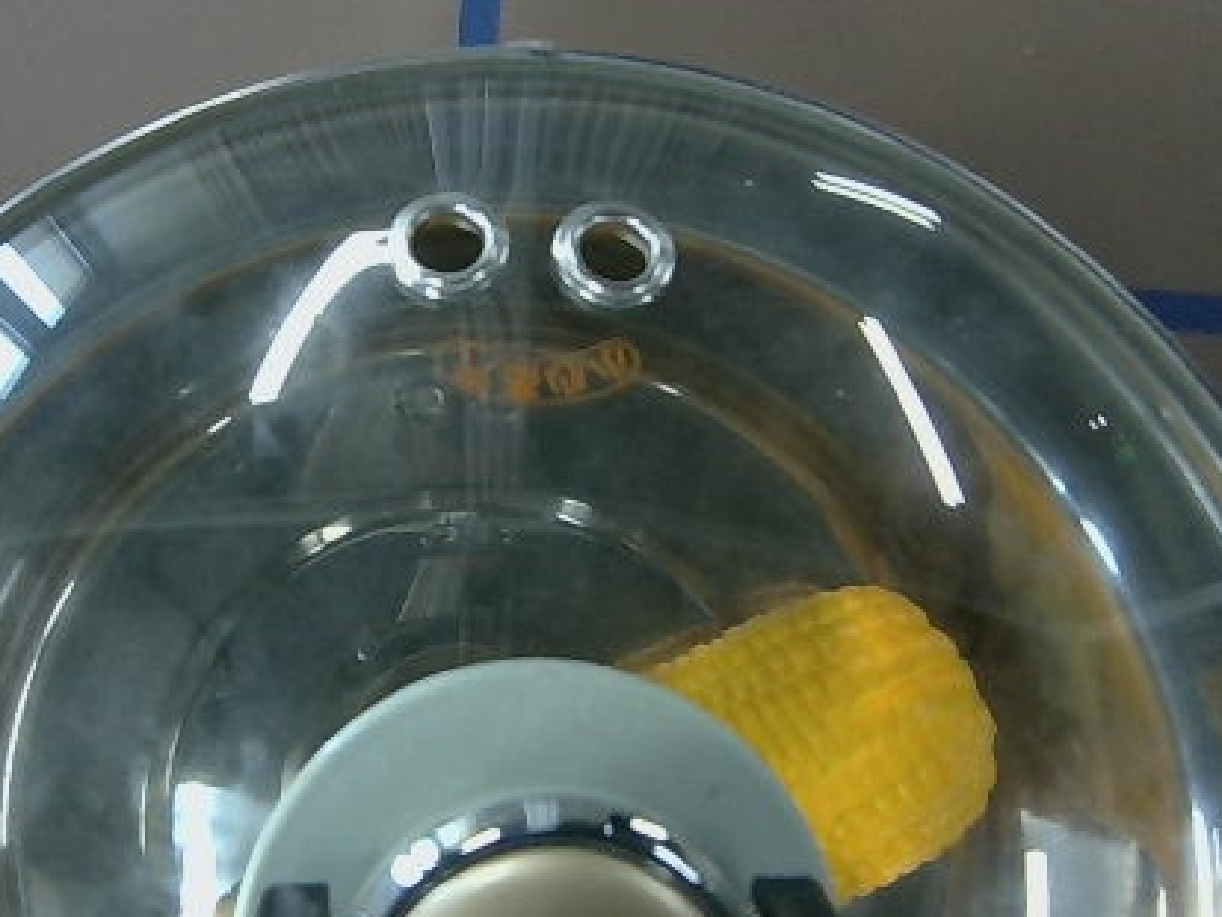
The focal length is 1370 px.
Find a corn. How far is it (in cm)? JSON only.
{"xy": [853, 696], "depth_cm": 22.8}
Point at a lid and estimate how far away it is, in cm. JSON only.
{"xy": [365, 380], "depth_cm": 24.5}
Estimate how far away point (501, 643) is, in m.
0.258
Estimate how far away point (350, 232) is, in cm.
22.3
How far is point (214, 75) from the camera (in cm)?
33.6
